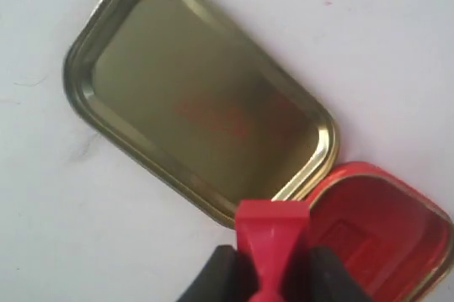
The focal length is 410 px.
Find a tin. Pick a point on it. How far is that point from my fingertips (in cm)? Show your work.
Where the fingertips would meet: pixel (266, 293), depth: about 12.0 cm
Tin: pixel (165, 76), depth: about 21.0 cm
Forward = object depth - fingertip depth = 21.0 - 12.0 = 9.0 cm
Right of the fingertips: about -5.1 cm
Down from the fingertips: about -8.6 cm
Total distance = sqrt(forward^2 + right^2 + down^2) = sqrt(9.0^2 + (-5.1)^2 + (-8.6)^2) = 13.5 cm
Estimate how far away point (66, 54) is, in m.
0.21
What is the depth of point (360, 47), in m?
0.20
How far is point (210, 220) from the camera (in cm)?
23.5
